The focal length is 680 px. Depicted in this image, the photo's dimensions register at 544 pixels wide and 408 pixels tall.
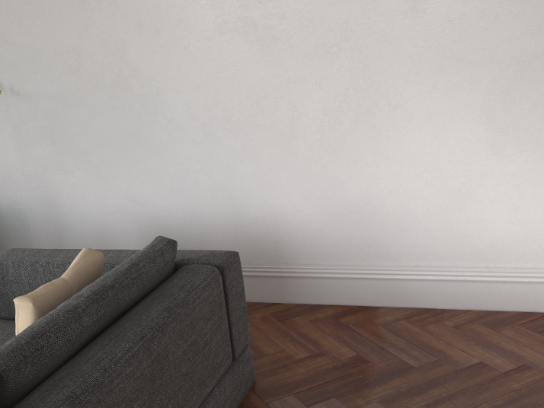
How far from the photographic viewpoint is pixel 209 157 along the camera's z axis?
12.7 feet

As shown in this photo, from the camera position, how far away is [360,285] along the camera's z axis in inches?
149

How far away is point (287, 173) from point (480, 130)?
3.40 feet

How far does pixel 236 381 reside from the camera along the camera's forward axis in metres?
2.88

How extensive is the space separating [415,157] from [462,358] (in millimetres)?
1055

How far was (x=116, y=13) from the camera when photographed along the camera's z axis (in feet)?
12.5

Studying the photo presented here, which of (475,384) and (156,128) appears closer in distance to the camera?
(475,384)

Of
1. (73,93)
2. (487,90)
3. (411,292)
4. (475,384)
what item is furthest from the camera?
(73,93)

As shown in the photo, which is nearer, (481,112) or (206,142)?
(481,112)

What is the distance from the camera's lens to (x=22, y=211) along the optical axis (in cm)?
440

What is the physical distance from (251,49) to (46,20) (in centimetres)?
126

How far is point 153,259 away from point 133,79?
1.63 m

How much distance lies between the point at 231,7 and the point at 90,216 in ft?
5.18

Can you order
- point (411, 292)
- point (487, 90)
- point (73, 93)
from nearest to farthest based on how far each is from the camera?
point (487, 90), point (411, 292), point (73, 93)

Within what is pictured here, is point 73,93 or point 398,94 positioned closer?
point 398,94

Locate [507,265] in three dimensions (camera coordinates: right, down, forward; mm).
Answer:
(1229, 320, 3518)

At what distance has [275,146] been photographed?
147 inches

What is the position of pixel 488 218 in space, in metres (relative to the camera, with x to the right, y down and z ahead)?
(1.11, 0.08, 3.49)

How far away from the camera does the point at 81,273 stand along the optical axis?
2438 mm

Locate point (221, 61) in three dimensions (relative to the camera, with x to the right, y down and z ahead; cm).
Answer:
(-27, -77, 370)

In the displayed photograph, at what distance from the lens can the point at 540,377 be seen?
2883mm

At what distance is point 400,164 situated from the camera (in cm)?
355

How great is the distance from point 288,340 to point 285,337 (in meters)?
0.04
